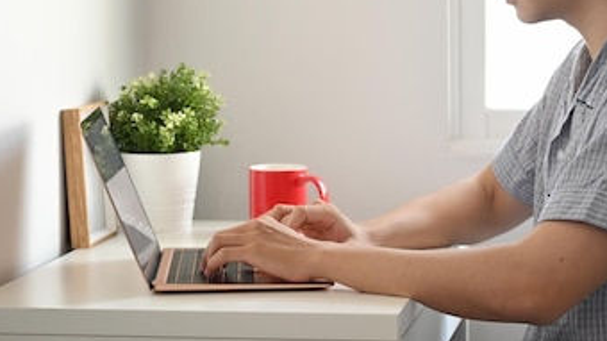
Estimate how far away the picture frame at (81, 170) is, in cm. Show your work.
Opposite edges: (81, 105), (93, 246)
Actual span: about 22.1 cm
Span in the image = sqrt((93 - 81)^2 + (246 - 105)^2) = 142 px
Focal length: about 1290 px
Distance = focal length * actual span / span in the image = 1290 * 22.1 / 142 = 200.8 cm
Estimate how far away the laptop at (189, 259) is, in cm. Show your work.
Opposite edges: (92, 111), (323, 290)
Actual span: about 39.5 cm
Span in the image = sqrt((323 - 92)^2 + (290 - 111)^2) = 292 px
Distance = focal length * actual span / span in the image = 1290 * 39.5 / 292 = 174.5 cm
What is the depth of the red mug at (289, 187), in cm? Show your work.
Opposite edges: (248, 203), (326, 187)
Actual span: about 12.7 cm
Span in the image = sqrt((326 - 248)^2 + (203 - 187)^2) = 80 px
Distance = focal length * actual span / span in the image = 1290 * 12.7 / 80 = 204.8 cm
